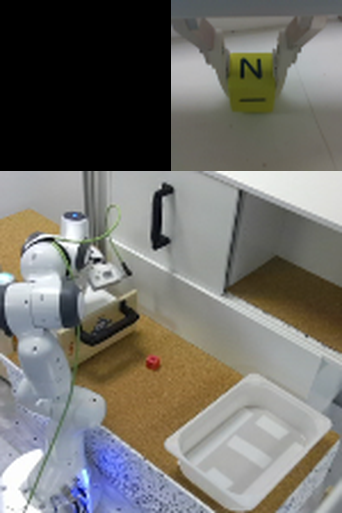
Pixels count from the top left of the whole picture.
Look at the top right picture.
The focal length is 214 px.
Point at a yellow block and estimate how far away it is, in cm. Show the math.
Location: (251, 82)
Opposite edges: (228, 82), (273, 82)
Apparent size = 273 - 228 = 45 px
Physical size ≈ 3.6 cm
Depth = focal length · physical size / apparent size = 214 · 3.6 / 45 = 17.1 cm
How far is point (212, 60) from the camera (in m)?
0.158
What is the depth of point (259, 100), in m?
0.186
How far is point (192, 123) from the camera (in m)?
0.179
